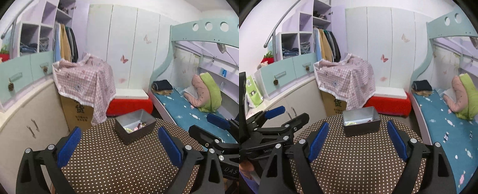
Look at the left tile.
The grey metal tin located at (136,134) appears at a camera distance of 0.318 metres.
The pink checked cloth located at (84,83) appears at a camera distance of 0.802 metres.
The blue mattress located at (187,108) appears at a camera distance of 1.125 metres.
The surface at (157,67) appears at a camera distance of 1.554 metres.
The surface at (55,59) appears at a camera distance of 0.822 metres.
The surface at (51,71) appears at a camera distance of 0.818 metres.
